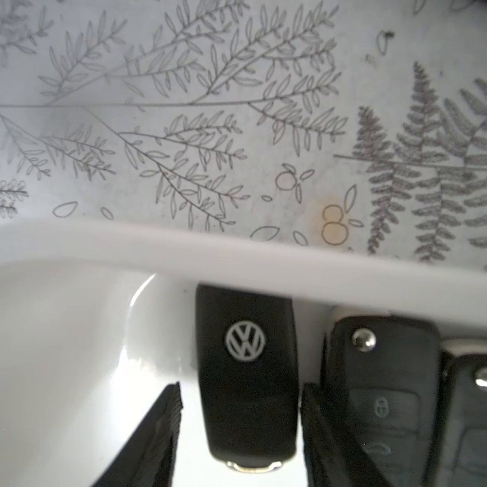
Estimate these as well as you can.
- i need the depth for the car key @ <247, 370>
- 88 mm.
- As viewed from the wrist camera, by how much is the car key @ <247, 370> above or below the gripper's line?
- Up 14 mm.
